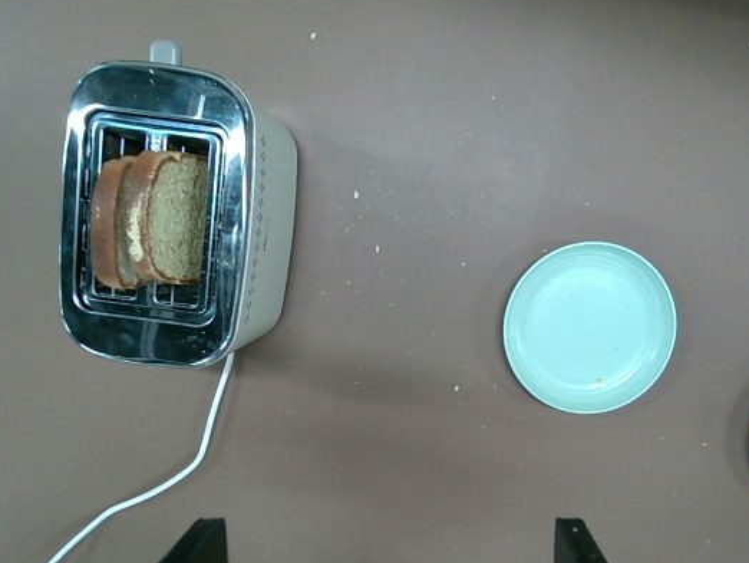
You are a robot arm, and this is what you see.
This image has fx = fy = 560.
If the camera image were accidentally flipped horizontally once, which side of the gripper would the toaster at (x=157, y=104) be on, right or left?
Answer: Right.
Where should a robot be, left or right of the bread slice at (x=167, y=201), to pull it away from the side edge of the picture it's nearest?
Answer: Right.
